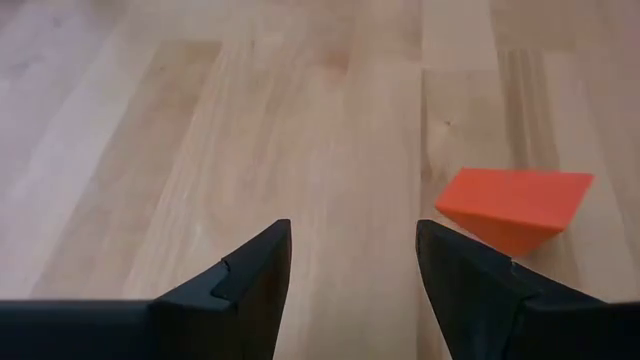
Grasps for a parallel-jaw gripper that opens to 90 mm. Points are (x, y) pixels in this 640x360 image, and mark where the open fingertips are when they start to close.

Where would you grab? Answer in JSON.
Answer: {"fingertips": [[466, 245], [517, 166]]}

